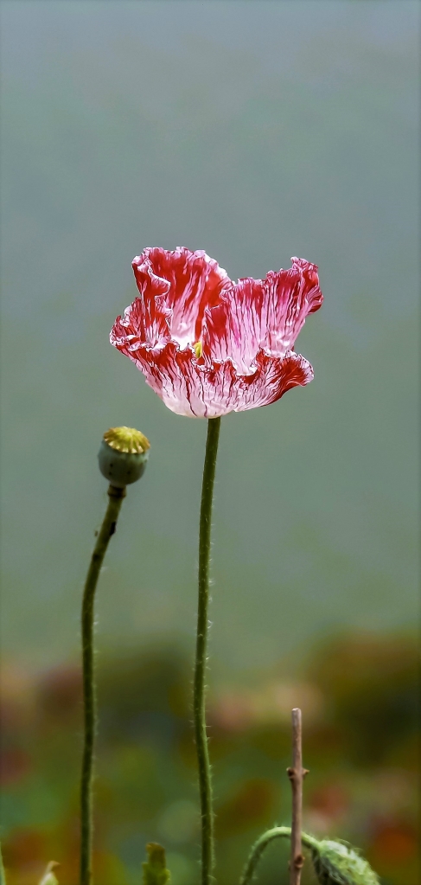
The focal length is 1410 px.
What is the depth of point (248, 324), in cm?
63.2
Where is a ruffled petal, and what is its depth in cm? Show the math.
Position in the image: (217, 381)
Edge pixels: (146, 377), (307, 382)
Apparent span = √((307 - 146)² + (382 - 377)²) = 161 px
Physical span ≈ 7.0 cm
Depth = focal length × physical span / apparent span = 1410 × 7.0 / 161 = 61.3 cm
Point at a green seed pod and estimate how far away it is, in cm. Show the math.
Position in the image: (123, 456)
Edge pixels: (118, 488), (128, 427)
Apparent span = √((128 - 118)² + (488 - 427)²) = 62 px
Physical span ≈ 2.7 cm
Depth = focal length × physical span / apparent span = 1410 × 2.7 / 62 = 61.4 cm
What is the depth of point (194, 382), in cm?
60.6
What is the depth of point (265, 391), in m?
0.62
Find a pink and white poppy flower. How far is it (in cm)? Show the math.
Position in the image: (216, 332)
Edge pixels: (115, 323), (296, 337)
Apparent span = √((296 - 115)² + (337 - 323)²) = 182 px
Physical span ≈ 8.1 cm
Depth = focal length × physical span / apparent span = 1410 × 8.1 / 182 = 62.8 cm
